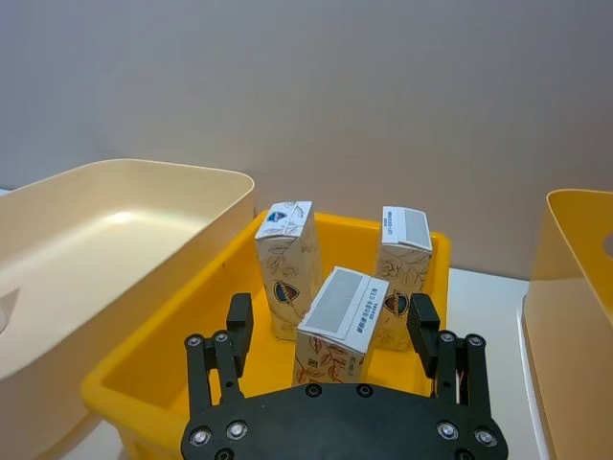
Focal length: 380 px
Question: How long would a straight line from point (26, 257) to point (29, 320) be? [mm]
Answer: It comes to 114 mm.

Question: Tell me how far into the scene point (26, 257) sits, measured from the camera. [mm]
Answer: Roughly 423 mm.

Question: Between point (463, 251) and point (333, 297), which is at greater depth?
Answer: Probably point (463, 251).

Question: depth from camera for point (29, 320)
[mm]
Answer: 343 mm from the camera.

